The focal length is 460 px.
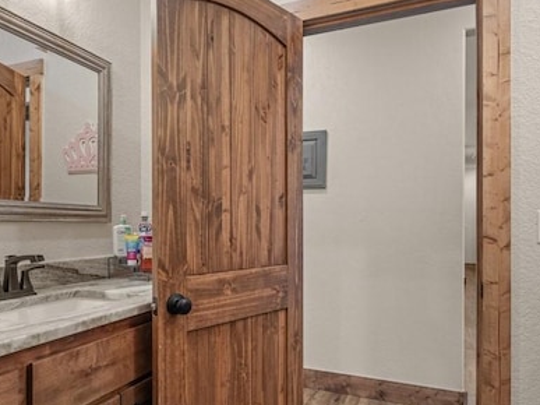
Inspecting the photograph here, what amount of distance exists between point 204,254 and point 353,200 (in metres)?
1.73

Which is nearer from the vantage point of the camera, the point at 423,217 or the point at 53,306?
the point at 53,306

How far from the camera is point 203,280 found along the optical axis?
154cm

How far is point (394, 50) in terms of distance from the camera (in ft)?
9.98

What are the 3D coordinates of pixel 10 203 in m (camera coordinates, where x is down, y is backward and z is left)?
(0.00, -1.74, 1.00)

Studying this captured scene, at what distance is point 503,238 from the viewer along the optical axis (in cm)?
179

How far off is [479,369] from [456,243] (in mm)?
1135

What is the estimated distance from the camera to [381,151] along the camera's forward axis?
304 cm

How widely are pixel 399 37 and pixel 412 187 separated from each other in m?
0.98

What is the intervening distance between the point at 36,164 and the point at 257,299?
1.07 m

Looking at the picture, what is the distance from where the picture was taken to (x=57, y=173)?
198 cm

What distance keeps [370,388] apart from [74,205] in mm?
2166

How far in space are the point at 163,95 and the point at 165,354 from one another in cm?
80

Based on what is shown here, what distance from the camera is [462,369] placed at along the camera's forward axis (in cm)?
282

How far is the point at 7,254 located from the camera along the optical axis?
1728 mm

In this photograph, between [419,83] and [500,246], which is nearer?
[500,246]

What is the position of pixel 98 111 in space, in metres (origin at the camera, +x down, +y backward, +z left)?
(-0.44, -2.20, 0.82)

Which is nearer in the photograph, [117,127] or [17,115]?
[17,115]

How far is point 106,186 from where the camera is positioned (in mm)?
2226

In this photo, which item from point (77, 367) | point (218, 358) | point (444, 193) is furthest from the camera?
point (444, 193)

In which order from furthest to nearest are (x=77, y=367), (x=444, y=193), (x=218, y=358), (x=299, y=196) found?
1. (x=444, y=193)
2. (x=299, y=196)
3. (x=218, y=358)
4. (x=77, y=367)

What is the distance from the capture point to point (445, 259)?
9.36 ft

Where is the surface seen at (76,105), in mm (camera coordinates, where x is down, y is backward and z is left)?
(-438, -2085, 882)
